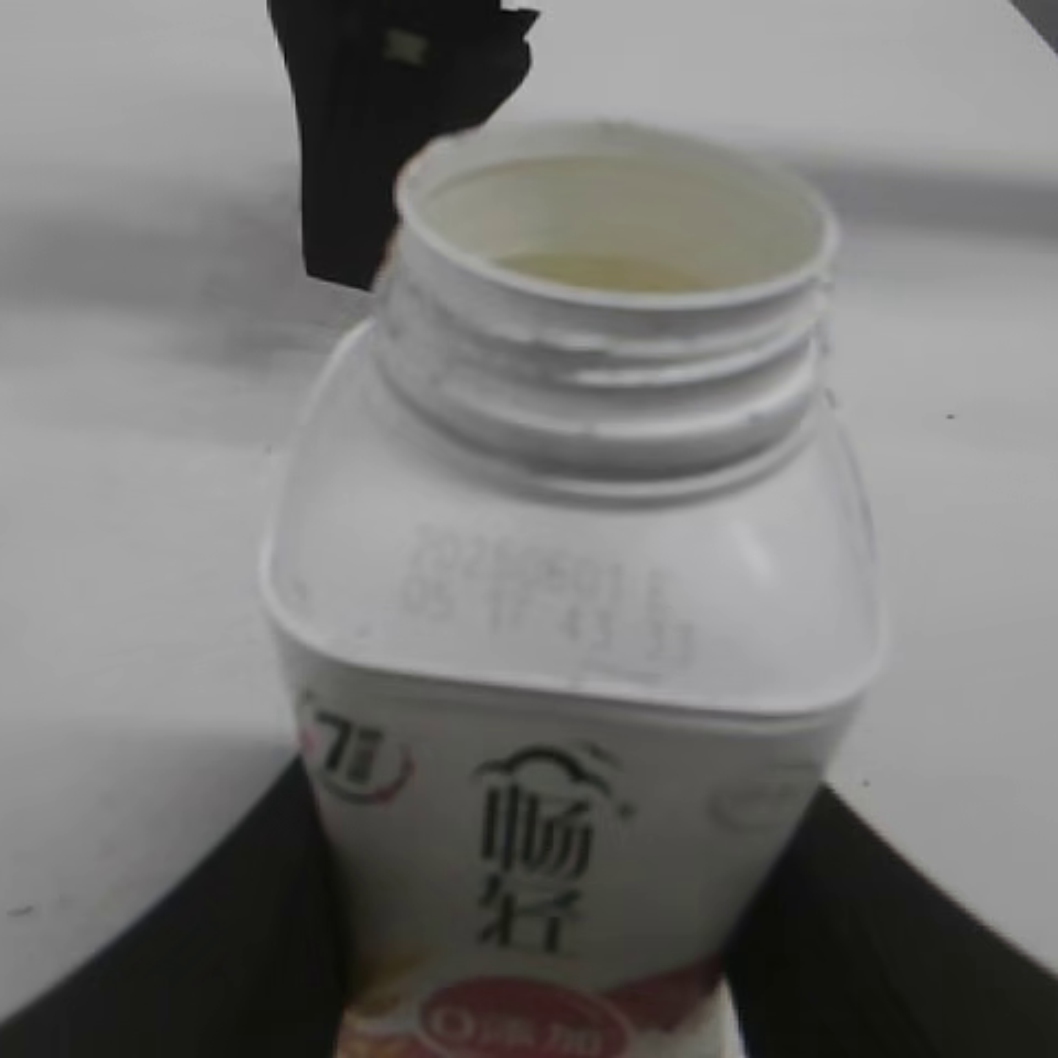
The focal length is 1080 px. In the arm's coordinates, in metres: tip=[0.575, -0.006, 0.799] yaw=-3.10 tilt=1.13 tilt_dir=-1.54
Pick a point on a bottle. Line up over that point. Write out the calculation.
Bottle: at (574, 662)
Going straight down, the gripper lands at: (542, 813)
Offset right in the picture ≈ 0.001 m
Offset up in the picture ≈ -0.009 m, after correcting for the viewing angle (in raw pixels, the point is above the landing spot)
Picture right, in the arm's axes = (cos(yaw), sin(yaw)) = (cos(-3.10), sin(-3.10)) = (-0.999, -0.042)
Picture up, in the arm's axes = (-sin(yaw), cos(yaw)) = (0.042, -0.999)
Move = offset right * picture right + offset up * picture up = 0.001 * (-0.999, -0.042) + (-0.009) * (0.042, -0.999) = (-0.001, 0.009) m
Goal = tip + move = (0.575, -0.006) + (-0.001, 0.009) = (0.574, 0.003) m
Distance to move = sqrt((-0.001)^2 + 0.009^2) = 0.009 m
Lined up before the move (within 0.02 m)? 0.009 < 0.02, so yes
